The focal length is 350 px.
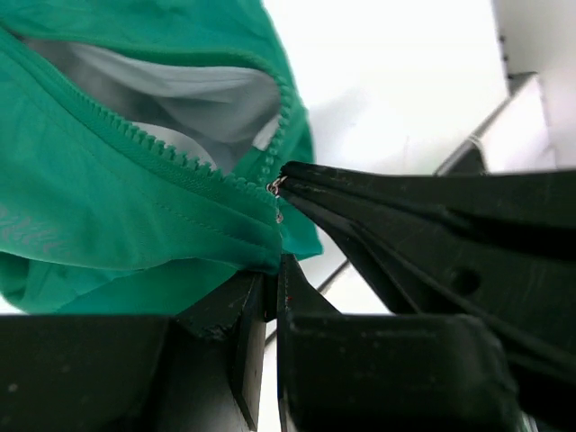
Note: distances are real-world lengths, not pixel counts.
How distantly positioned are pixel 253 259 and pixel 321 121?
0.252m

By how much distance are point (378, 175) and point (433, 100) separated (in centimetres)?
36.4

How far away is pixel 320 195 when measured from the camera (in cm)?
12.8

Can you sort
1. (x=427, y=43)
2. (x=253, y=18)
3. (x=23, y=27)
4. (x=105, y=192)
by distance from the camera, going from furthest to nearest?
(x=427, y=43), (x=253, y=18), (x=23, y=27), (x=105, y=192)

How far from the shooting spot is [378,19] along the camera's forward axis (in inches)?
14.22

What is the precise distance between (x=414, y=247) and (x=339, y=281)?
28.3 cm

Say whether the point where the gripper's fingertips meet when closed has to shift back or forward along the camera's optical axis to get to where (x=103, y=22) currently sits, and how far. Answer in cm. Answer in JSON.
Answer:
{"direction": "forward", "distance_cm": 7.1}

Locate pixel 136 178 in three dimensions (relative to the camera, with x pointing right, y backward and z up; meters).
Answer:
(-0.051, -0.119, 0.014)

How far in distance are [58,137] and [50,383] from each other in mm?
122

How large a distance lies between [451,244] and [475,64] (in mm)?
471

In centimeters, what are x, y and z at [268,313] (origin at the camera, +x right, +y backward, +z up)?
(-0.7, -12.5, -3.3)

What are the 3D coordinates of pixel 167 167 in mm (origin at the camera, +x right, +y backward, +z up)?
(-38, -113, 16)

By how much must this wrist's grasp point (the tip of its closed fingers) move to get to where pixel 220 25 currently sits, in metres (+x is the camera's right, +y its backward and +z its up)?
(-0.046, -0.117, 0.164)

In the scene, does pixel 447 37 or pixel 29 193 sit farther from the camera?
pixel 447 37

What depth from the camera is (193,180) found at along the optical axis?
111mm

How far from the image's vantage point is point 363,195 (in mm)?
120

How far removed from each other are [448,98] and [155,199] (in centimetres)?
43.4

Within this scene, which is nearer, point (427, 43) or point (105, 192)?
point (105, 192)

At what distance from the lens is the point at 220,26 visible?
0.873 ft

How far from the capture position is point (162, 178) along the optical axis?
11.5 centimetres

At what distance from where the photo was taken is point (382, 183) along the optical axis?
11.8cm

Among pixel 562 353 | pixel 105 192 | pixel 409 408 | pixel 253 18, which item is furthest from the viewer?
pixel 253 18

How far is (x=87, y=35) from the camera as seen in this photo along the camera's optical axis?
0.698 feet

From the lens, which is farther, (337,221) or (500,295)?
(337,221)

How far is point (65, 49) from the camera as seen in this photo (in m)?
0.214

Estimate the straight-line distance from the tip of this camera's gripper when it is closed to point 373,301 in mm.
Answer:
295

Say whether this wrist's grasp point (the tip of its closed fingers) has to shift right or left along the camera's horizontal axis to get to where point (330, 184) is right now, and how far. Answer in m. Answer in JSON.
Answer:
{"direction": "right", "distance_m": 0.021}
